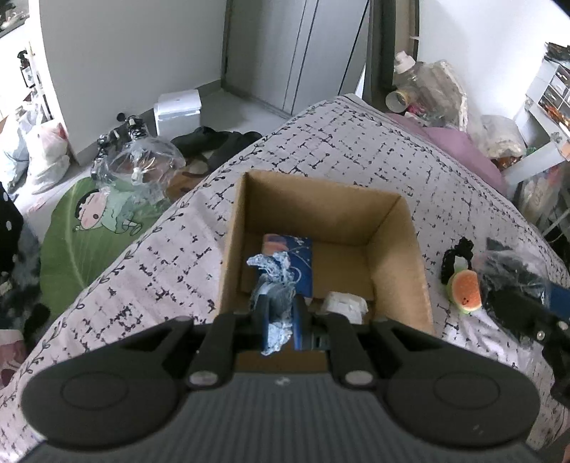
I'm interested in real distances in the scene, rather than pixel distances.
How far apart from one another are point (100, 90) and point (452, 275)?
126.8 cm

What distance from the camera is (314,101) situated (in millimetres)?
1140

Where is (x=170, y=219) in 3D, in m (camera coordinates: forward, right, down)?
(0.291, -0.130, -0.020)

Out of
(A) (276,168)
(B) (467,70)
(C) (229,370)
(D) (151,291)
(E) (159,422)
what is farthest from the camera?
(B) (467,70)

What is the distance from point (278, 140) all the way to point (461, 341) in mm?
385

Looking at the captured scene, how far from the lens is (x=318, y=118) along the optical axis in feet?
1.466

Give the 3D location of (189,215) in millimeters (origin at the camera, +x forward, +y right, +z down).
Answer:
(295, -106, -25)

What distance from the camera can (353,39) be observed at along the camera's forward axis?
0.818 meters

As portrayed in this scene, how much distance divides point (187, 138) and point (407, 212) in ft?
3.213

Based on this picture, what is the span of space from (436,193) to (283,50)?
1.058 meters

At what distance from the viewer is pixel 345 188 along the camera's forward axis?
233mm

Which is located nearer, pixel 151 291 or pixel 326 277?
pixel 151 291

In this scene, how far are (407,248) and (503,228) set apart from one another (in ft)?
1.178

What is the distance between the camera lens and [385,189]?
0.375 metres

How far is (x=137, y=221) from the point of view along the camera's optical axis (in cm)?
80.2

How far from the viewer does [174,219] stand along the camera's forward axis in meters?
0.291

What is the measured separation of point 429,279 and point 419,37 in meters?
0.918

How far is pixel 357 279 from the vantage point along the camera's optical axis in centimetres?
28.0

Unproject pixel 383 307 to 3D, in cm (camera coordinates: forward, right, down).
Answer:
(24.5, 10.3, 7.0)

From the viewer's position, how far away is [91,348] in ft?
0.638

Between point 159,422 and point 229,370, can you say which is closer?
point 159,422

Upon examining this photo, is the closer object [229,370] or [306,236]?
[229,370]

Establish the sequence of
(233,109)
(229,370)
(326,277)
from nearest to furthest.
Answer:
(229,370) → (326,277) → (233,109)
